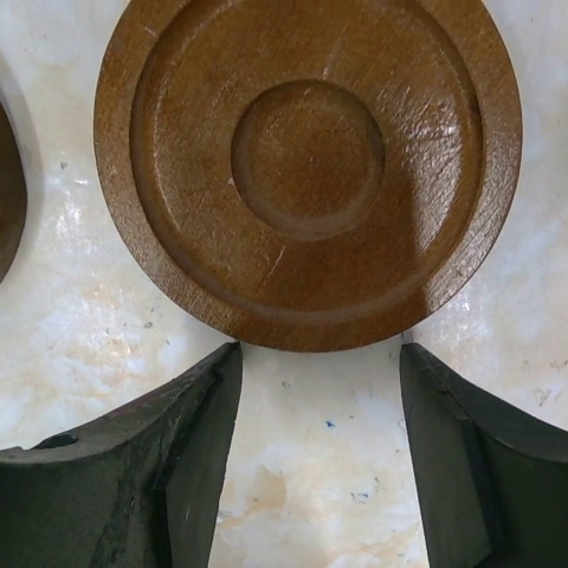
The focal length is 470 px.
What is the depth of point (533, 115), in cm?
12.5
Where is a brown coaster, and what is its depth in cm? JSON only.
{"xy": [307, 160], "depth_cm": 12.3}
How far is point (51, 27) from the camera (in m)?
0.117
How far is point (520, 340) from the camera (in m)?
0.149
